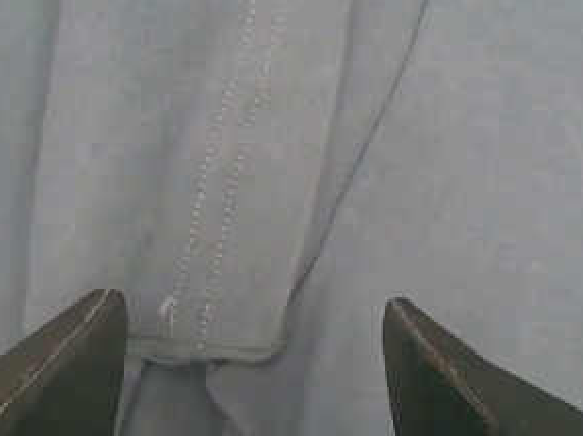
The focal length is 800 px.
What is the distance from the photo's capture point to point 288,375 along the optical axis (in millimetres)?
179

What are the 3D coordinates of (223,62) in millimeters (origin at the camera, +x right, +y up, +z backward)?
(-16, 36, -184)

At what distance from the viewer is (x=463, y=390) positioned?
3.82 inches

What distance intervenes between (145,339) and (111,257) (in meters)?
0.02

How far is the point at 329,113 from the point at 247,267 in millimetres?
41

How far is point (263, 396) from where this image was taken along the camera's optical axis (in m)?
0.18

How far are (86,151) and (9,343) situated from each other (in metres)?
0.04

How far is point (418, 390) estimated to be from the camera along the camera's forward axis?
0.11m

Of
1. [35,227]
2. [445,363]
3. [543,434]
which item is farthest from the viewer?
[35,227]

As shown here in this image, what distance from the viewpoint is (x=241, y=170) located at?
0.18 m

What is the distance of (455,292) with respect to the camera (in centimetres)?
18.8

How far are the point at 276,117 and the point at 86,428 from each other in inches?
3.57

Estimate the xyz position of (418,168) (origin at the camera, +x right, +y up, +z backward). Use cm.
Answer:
(3.0, 1.2, -19.2)

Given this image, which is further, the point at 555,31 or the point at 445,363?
the point at 555,31

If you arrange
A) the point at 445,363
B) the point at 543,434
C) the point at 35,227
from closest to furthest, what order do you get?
the point at 543,434
the point at 445,363
the point at 35,227

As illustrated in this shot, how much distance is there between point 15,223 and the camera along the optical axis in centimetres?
17.3

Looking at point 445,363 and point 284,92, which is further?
point 284,92

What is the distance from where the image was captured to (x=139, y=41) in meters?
0.18

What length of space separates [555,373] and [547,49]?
7.9 centimetres

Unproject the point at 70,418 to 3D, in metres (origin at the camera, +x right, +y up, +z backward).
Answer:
(-0.030, -0.027, -0.107)

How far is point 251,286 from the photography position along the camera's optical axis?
0.18 metres

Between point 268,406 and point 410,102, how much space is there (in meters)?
0.08

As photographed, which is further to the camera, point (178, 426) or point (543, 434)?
point (178, 426)
